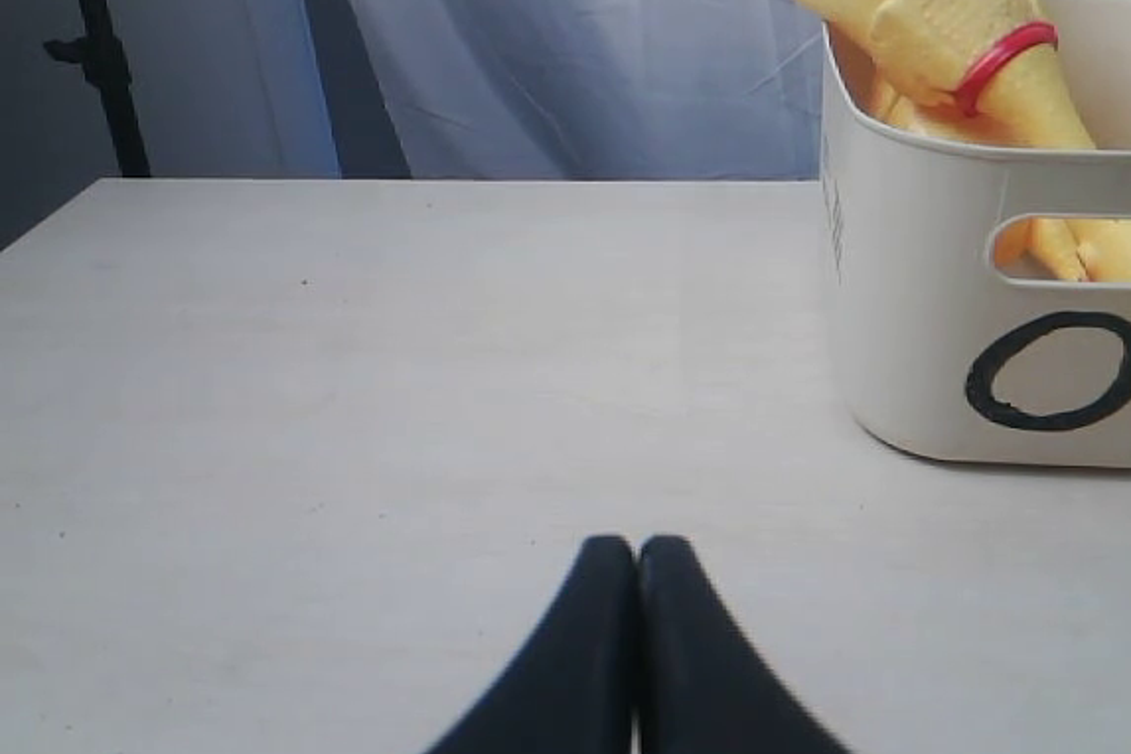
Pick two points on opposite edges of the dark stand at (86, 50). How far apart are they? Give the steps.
Physical size ≈ 5.7 cm
Edges: (56, 59), (120, 41)
Apparent size = √((120 − 56)² + (59 − 41)²) = 66 px
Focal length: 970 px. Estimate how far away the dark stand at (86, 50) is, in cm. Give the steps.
Depth = focal length × physical size ÷ apparent size = 970 × 5.7 ÷ 66 = 83.8 cm
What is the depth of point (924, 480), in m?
0.418
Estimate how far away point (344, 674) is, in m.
0.342
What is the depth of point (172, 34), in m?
0.972
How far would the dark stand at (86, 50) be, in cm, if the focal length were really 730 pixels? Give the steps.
Depth = focal length × physical size ÷ apparent size = 730 × 5.7 ÷ 66 = 63.0 cm
